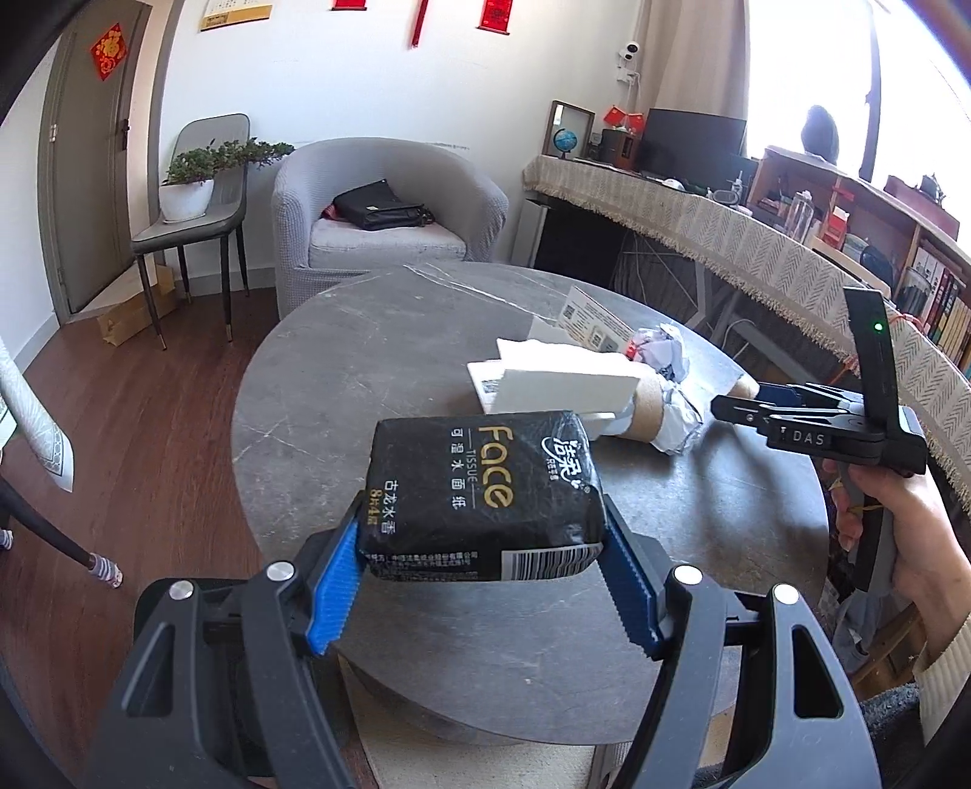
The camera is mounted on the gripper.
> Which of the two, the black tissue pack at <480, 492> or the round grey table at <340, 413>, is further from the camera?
round grey table
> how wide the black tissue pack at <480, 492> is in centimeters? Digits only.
6.8
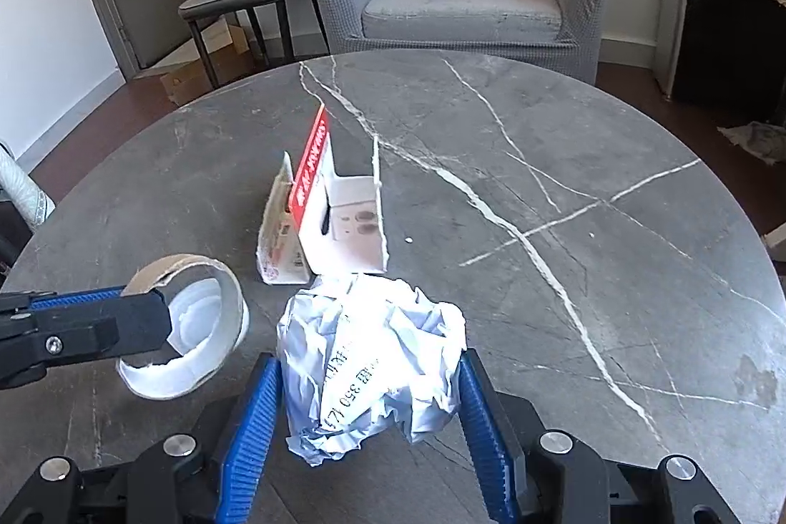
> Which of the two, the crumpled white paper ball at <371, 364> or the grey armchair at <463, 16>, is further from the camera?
grey armchair
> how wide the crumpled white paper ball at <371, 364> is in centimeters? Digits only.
4.6
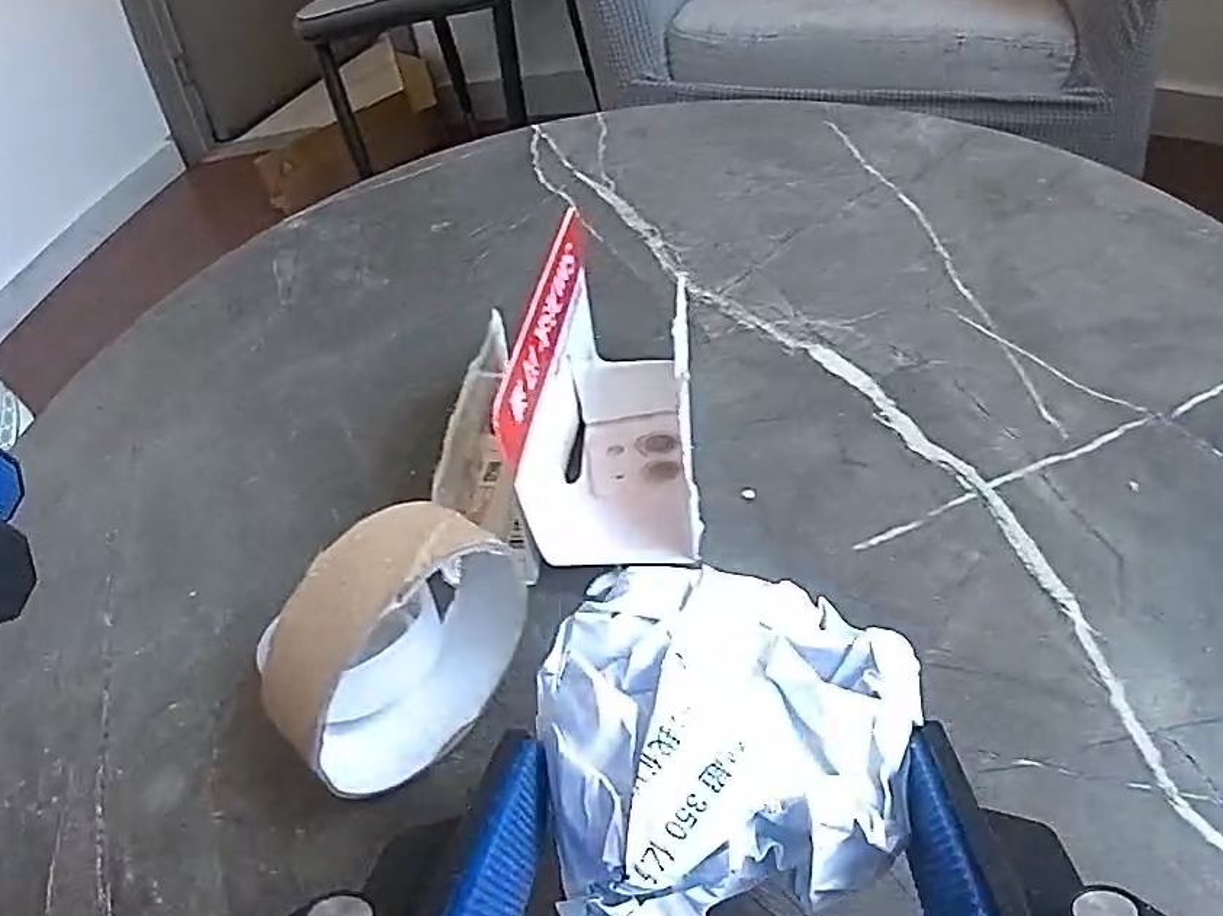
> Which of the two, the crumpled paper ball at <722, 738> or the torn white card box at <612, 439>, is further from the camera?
torn white card box
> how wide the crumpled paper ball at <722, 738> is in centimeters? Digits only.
4.8
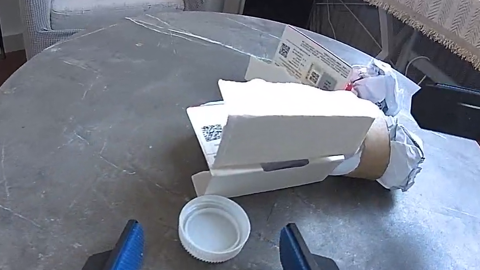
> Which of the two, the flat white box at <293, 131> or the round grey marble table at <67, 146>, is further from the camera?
round grey marble table
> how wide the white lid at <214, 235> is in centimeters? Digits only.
3.1
